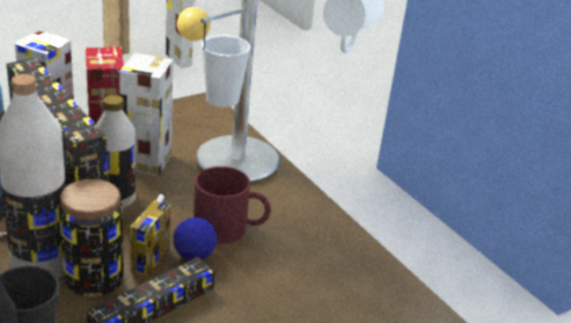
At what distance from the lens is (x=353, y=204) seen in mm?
2515

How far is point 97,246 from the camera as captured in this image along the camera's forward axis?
112.3cm

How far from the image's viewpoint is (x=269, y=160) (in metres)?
1.51

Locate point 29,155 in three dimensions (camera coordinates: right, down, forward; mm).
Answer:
(-336, -8, 1073)

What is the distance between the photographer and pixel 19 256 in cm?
116.7

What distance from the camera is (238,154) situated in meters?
1.49

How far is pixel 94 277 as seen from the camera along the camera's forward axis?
1151 mm

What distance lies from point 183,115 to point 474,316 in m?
0.97

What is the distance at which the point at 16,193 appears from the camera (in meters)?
1.11

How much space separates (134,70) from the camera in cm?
136.7

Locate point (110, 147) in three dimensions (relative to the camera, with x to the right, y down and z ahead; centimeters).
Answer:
(-27.6, -2.2, 130.0)

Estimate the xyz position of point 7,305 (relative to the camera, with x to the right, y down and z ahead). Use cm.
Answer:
(-31.8, 16.5, 92.9)

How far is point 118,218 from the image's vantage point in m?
1.13
